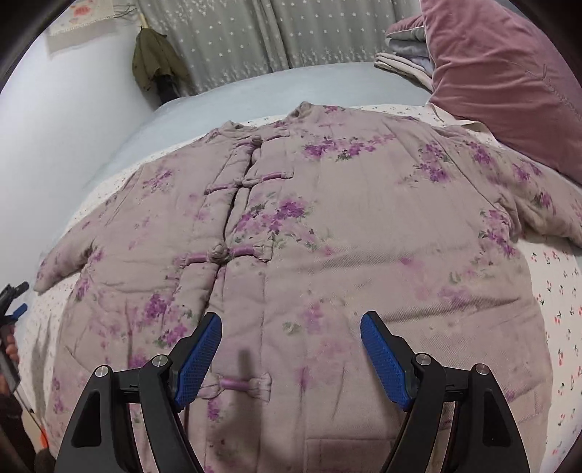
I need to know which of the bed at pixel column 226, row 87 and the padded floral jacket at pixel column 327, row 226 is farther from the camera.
bed

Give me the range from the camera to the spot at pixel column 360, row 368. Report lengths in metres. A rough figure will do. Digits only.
0.11

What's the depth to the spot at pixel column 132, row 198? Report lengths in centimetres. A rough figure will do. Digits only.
31

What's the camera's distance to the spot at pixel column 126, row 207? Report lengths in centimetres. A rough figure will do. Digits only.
30

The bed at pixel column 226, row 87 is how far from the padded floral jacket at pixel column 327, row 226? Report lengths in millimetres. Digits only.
1223

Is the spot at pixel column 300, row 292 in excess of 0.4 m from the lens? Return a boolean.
false

